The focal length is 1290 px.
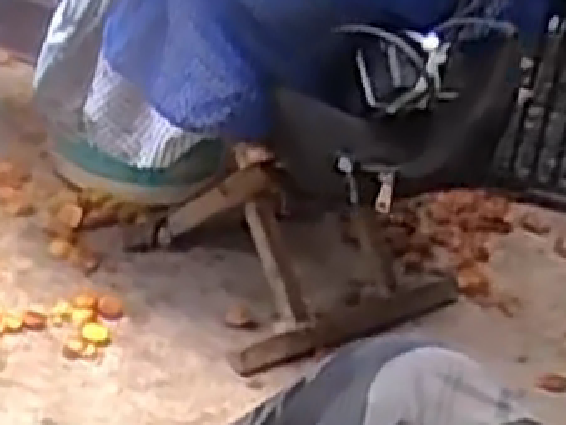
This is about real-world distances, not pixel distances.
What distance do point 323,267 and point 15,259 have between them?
362 mm

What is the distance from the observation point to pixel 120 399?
123.6 cm

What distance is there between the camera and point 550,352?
1.42m

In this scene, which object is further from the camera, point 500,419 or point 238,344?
point 238,344

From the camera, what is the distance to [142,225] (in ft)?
4.98

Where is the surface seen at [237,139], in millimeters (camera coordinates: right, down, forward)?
(-42, -68, 1190)

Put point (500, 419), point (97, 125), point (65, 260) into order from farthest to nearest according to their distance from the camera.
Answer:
point (65, 260)
point (97, 125)
point (500, 419)

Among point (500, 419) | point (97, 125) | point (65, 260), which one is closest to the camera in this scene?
point (500, 419)

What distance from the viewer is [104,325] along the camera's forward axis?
1.33 metres

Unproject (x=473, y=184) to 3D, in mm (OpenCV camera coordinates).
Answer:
(246, -37, 1713)

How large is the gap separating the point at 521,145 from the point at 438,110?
59.3cm

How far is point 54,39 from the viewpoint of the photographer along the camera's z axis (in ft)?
4.08

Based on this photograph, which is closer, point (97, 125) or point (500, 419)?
point (500, 419)

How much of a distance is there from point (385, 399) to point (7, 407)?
2.336 ft

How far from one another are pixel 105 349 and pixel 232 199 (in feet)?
0.91

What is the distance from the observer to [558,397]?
1351 mm

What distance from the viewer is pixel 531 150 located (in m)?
1.75

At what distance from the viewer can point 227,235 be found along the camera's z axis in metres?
1.50

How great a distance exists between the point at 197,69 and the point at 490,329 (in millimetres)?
497

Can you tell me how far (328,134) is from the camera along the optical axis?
1.15 m

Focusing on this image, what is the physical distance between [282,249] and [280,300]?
8.0cm

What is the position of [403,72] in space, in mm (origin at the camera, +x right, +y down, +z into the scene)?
(100, -117, 1098)
